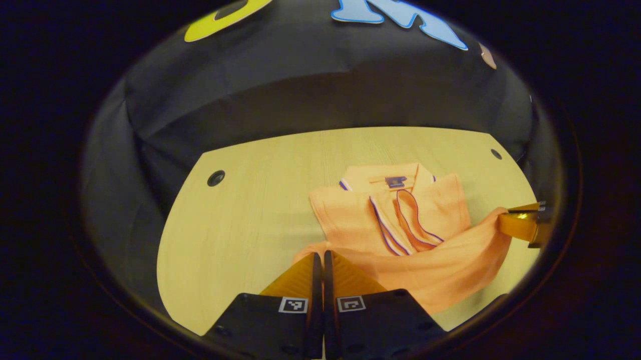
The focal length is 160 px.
[INFO] lens-to-pale wooden table at pixel (250, 199) distance: 28.8 cm
[INFO] which farther the spot at (433, 165) or the spot at (217, 268): The spot at (433, 165)
[INFO] the spot at (267, 75) camera distance: 28.6 cm
[INFO] distant one of the spot at (241, 290), the spot at (229, 192): The spot at (229, 192)
